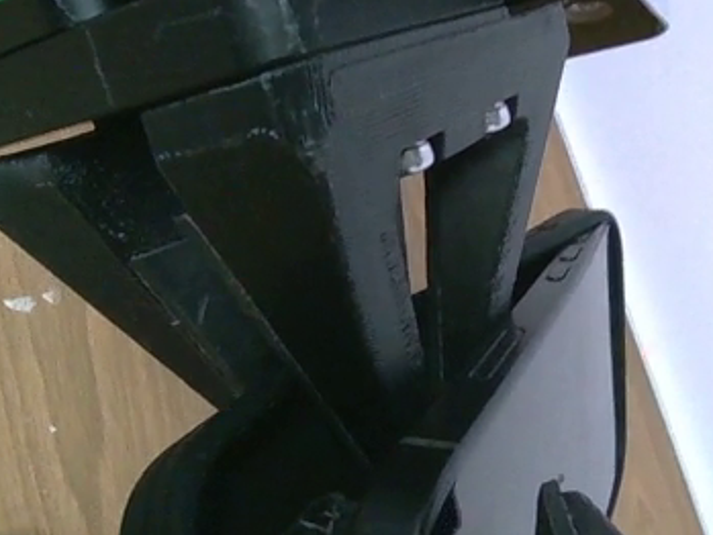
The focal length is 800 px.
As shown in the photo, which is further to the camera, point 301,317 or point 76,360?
point 76,360

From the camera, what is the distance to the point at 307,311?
0.285 feet

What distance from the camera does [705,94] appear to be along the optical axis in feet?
1.662

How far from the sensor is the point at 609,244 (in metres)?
0.187

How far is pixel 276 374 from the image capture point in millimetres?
109

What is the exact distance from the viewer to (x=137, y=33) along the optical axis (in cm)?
7.4

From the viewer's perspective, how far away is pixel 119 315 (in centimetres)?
10.7

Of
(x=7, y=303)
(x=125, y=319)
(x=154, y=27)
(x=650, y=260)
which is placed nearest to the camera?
(x=154, y=27)

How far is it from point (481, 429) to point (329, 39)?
0.157 ft

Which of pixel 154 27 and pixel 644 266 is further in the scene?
pixel 644 266

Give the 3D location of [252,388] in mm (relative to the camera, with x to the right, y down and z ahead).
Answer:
(-13, 16, 107)

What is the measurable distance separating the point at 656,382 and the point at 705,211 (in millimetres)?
125

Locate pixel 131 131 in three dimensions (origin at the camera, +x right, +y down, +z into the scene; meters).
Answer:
(-0.027, -0.016, 0.099)

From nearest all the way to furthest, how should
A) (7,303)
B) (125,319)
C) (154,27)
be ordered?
(154,27)
(125,319)
(7,303)

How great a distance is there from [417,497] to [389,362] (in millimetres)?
18

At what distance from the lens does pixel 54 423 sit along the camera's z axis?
0.905 ft

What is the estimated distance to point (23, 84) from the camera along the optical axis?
0.281 ft

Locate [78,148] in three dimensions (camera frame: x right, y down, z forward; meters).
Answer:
(-0.031, -0.014, 0.095)

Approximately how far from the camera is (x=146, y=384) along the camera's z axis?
0.300 metres

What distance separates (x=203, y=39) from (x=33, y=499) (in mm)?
232

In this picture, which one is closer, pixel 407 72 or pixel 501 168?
pixel 407 72

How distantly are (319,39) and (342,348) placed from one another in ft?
0.114
